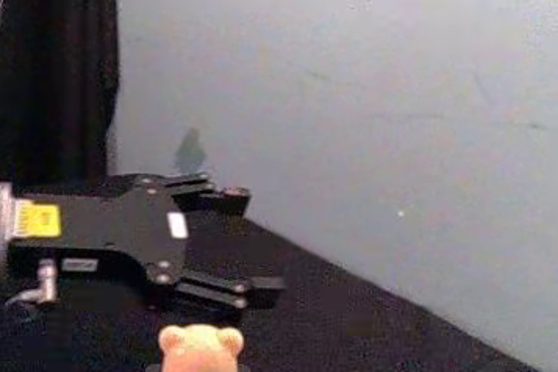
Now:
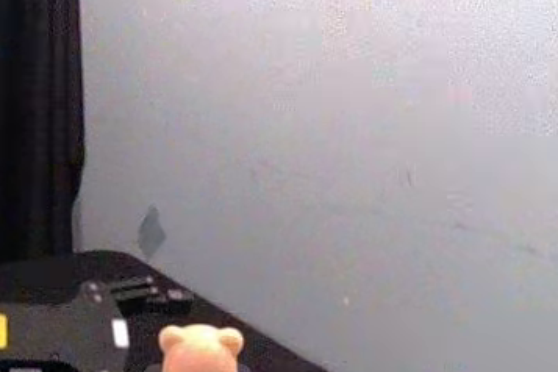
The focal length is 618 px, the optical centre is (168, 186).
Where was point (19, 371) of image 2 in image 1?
[73, 260]
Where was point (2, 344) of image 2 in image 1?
[55, 233]
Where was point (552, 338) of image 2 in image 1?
out of view
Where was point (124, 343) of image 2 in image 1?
[182, 234]
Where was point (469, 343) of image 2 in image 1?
[539, 252]
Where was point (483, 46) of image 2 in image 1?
out of view
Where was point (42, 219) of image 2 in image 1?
[76, 143]
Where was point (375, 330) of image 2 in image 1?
[433, 243]
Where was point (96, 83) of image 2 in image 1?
out of view
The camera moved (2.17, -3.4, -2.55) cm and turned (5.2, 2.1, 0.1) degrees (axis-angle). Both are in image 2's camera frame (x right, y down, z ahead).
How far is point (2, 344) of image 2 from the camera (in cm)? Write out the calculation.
Match in image 1: (55, 233)
Lens distortion: small
Without the rotation = (55, 233) rotated by (-5.2, -2.1, -0.1) degrees = (30, 291)
Shift in y = 291 − 344 = -53 px
Pixels from centre = 291 − 186 = 105 px
Depth = (focal length × move down − pixels from centre × move ahead) ÷ shift = (618 × (-3.4) − 105 × (-2.55)) ÷ (-53) = (-2101.2 − (-267.75)) ÷ (-53) = -1833.45 ÷ (-53) = 34.6 cm
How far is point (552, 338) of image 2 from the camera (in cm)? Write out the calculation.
Match in image 1: out of view, so can't triangulate
Estimated depth ≈ 43.6 cm
